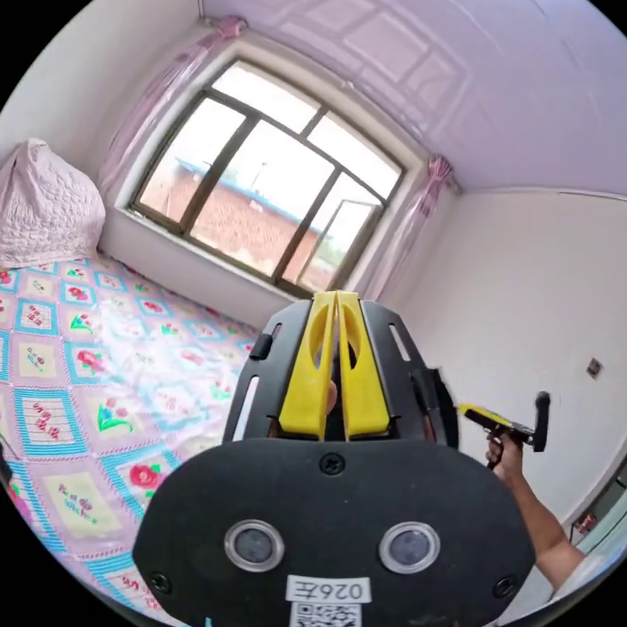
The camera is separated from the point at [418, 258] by 1.78 m.
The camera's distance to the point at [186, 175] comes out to 1.74 m.
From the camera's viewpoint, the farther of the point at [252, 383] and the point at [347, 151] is the point at [347, 151].
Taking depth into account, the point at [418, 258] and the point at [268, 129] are 1.94 m apart.
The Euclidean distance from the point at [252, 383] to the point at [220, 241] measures 2.25 m.
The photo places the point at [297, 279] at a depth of 2.23 m.
